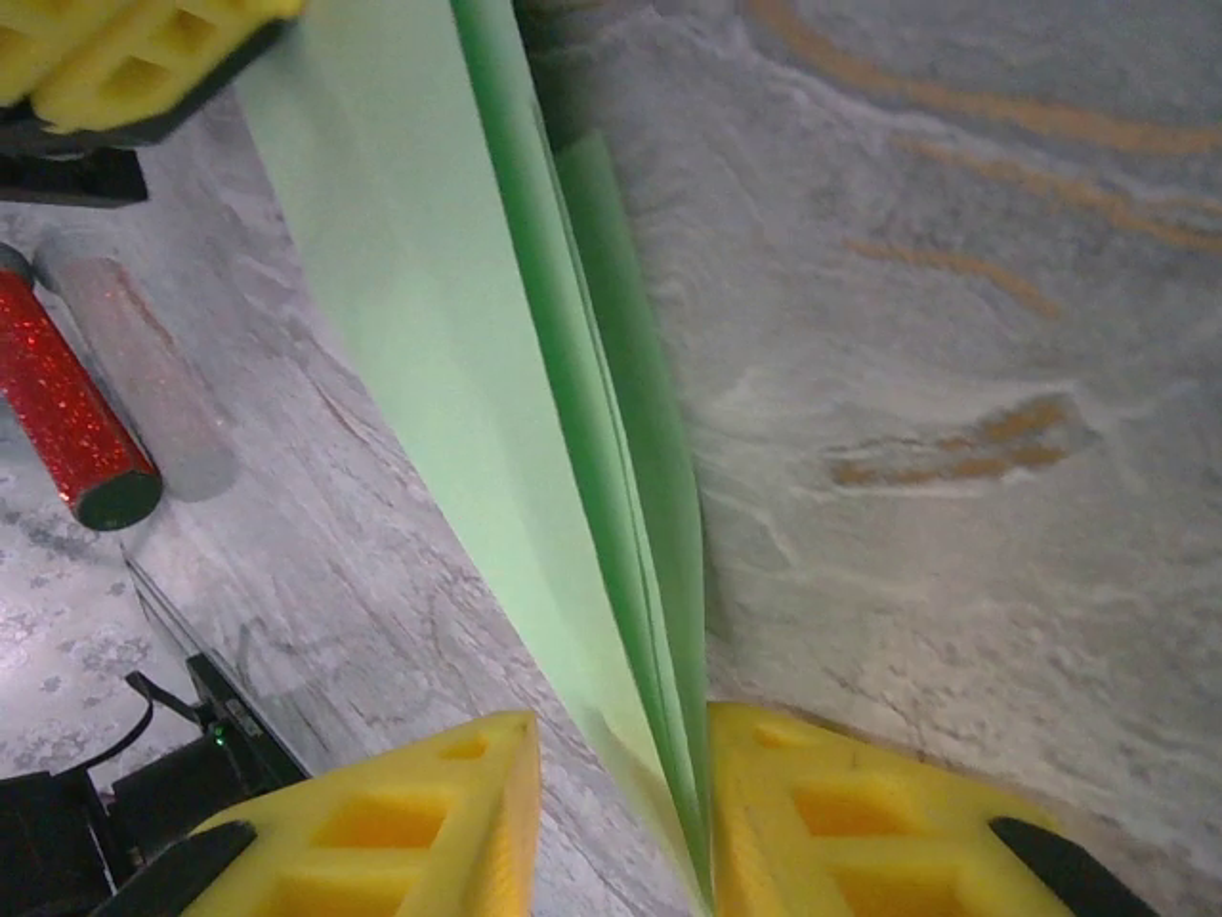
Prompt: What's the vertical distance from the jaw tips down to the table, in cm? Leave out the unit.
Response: 1.5

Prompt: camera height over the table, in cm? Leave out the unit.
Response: 6.3

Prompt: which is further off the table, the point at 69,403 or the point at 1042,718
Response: point at 69,403

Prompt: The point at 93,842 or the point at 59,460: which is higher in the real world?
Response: point at 93,842

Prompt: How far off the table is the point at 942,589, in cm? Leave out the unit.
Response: 0.0

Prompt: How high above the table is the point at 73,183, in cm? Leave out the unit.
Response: 3.3

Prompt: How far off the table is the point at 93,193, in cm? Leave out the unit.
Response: 3.0

